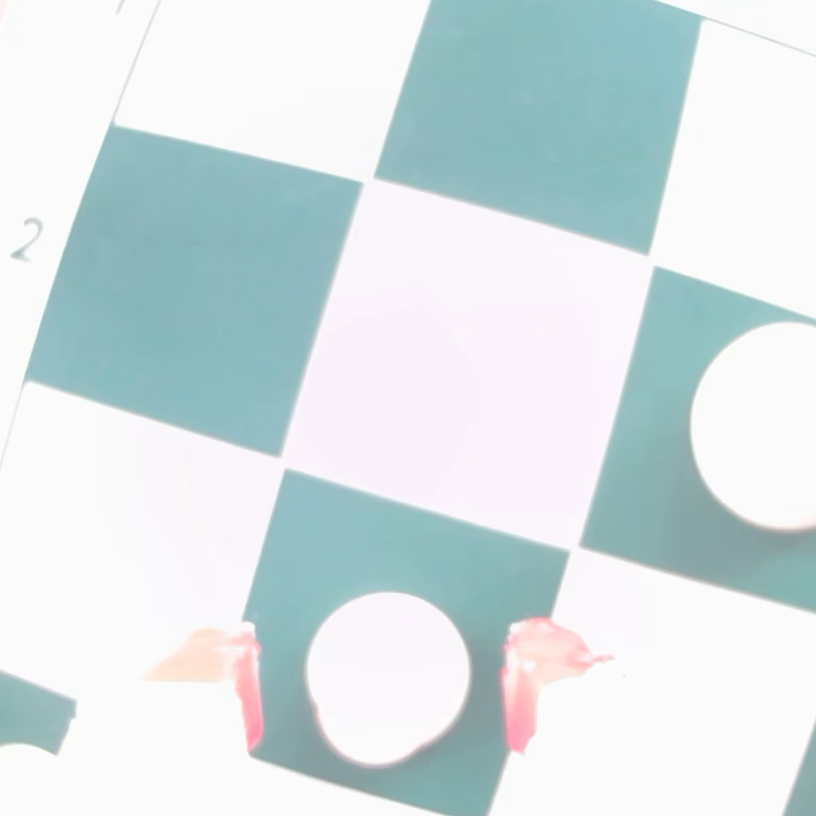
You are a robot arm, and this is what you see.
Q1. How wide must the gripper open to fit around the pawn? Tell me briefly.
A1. The pawn: about 0.020 meters.

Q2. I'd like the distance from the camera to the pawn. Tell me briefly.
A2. 0.128 meters, roughly.

